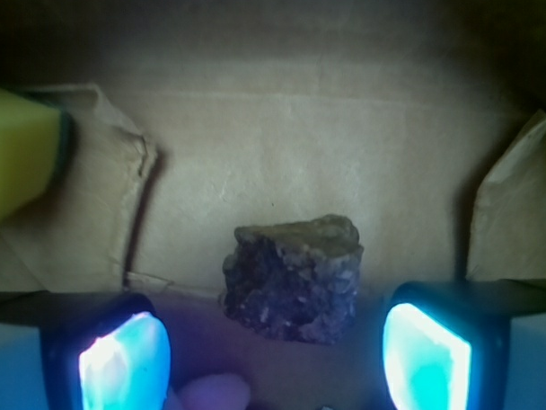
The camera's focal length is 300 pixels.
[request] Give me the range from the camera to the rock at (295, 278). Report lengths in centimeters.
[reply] That's 6.6 centimeters.
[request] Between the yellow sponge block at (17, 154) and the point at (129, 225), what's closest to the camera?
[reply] The yellow sponge block at (17, 154), by the look of it.
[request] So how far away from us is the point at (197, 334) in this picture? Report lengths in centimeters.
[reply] Estimated at 8.5 centimeters.
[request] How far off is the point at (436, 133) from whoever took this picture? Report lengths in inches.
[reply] 3.8 inches.
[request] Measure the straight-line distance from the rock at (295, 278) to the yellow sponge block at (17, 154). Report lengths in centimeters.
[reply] That's roughly 6.6 centimeters.
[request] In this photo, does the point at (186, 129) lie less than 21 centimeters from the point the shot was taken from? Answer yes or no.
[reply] yes
